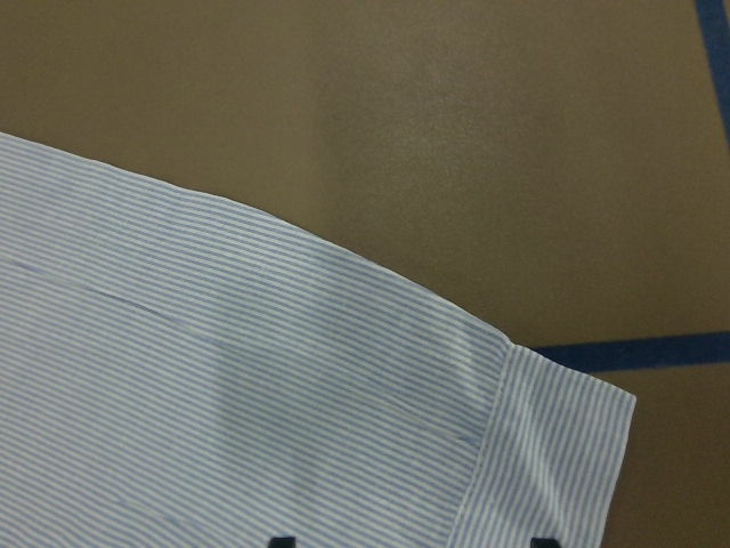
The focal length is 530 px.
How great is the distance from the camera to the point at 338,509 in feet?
0.581

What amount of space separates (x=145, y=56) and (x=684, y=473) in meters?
0.262

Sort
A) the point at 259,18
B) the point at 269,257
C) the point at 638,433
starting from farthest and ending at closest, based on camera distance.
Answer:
the point at 259,18 → the point at 269,257 → the point at 638,433

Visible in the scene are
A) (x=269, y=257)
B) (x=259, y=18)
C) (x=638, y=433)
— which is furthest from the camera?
(x=259, y=18)

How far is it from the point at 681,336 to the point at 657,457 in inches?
1.57

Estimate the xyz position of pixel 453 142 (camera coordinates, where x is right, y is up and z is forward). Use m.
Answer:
(0.033, 0.049, 0.200)

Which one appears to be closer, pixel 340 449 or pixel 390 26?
pixel 340 449

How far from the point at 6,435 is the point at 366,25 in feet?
0.711

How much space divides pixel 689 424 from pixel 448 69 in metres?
0.151

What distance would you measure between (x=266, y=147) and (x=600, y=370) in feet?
0.489

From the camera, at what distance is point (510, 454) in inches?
6.85

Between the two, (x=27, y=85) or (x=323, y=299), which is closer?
(x=323, y=299)

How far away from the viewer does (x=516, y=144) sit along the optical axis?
0.643 ft

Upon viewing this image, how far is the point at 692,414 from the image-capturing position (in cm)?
16.9

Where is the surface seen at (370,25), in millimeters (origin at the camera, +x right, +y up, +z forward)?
(2, 101, 216)

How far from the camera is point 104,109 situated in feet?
0.755

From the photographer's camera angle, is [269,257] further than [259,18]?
No

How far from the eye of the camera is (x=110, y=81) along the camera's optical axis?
23.3 centimetres

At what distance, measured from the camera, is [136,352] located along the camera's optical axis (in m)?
0.203

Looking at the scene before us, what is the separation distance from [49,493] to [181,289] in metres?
0.090

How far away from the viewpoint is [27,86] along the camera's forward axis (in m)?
0.240

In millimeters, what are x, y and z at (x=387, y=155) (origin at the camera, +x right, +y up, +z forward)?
(8, 45, 203)

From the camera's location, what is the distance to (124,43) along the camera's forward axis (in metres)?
0.236
